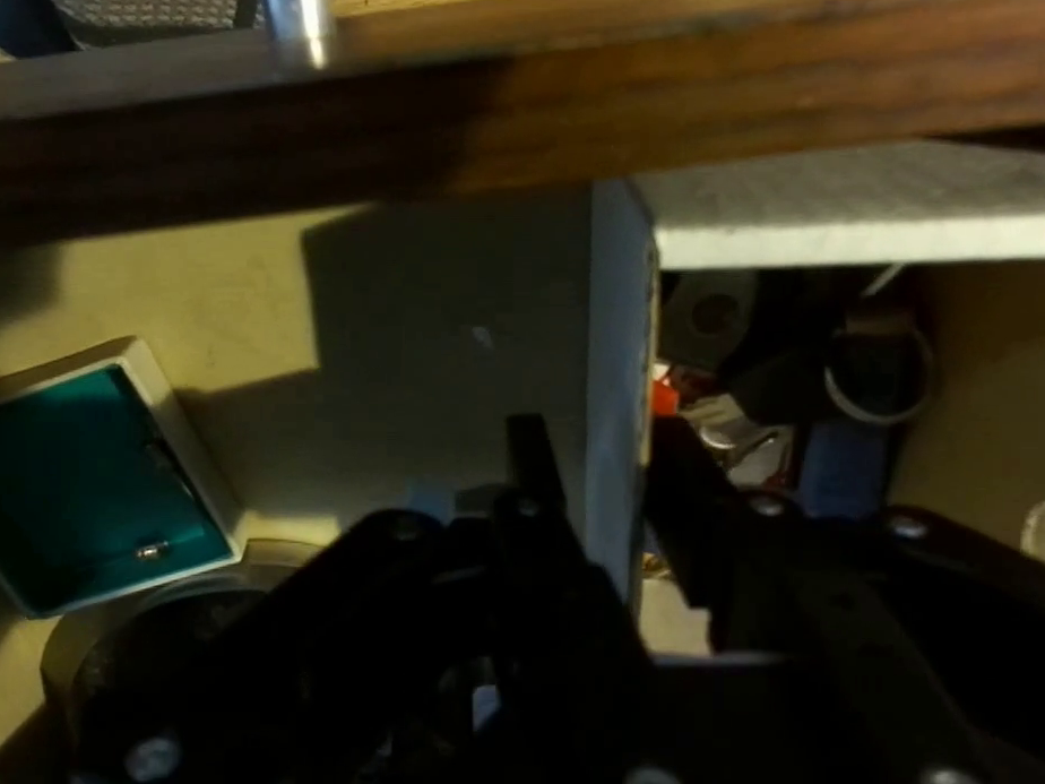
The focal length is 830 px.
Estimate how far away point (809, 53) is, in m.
0.09
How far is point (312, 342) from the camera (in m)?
0.23
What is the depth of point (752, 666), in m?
0.10
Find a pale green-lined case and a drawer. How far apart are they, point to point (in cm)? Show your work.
Pale green-lined case: at (69, 491), depth ≈ 24.2 cm
Drawer: at (238, 310), depth ≈ 22.5 cm
Difference across the image ≈ 7.4 cm
Depth difference = 24.2 − 22.5 = 1.7 cm
Total distance = √(difference across the image² + depth difference²) = √(7.4² + 1.7²) = 7.6 cm
